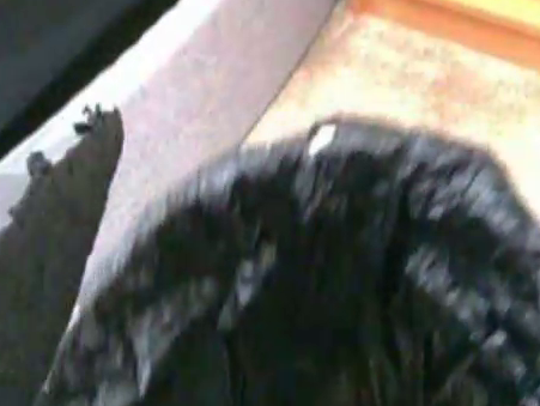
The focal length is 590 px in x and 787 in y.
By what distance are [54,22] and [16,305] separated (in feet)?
2.086

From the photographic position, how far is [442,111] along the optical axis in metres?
0.777

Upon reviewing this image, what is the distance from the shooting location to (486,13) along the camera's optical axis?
2.511ft

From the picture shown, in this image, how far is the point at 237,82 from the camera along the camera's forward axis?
2.681 feet

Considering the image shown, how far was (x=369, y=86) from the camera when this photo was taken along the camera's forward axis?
0.843 metres

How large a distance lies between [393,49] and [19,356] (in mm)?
838

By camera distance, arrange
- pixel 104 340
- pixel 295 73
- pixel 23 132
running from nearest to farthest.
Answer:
pixel 104 340 < pixel 23 132 < pixel 295 73

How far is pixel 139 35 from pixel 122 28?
0.079 feet

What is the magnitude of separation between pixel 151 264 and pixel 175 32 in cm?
47.0

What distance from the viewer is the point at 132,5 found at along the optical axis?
2.382ft

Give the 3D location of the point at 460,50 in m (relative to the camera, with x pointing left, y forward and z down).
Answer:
(-0.282, 0.831, -0.168)

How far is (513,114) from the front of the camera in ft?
2.417

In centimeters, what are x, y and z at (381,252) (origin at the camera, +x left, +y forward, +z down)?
(-5.8, 30.1, 1.9)

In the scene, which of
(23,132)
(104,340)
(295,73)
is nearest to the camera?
(104,340)

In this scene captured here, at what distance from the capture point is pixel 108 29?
0.714 meters

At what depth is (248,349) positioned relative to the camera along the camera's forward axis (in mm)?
343

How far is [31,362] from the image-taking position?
0.310ft

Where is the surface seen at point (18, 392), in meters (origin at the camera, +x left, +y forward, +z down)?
(0.037, 0.091, 0.021)

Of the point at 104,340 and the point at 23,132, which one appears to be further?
the point at 23,132

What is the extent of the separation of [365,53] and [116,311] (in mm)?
664

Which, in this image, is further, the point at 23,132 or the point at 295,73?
the point at 295,73

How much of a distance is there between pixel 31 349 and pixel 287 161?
0.203 metres

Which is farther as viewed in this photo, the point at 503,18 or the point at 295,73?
the point at 295,73
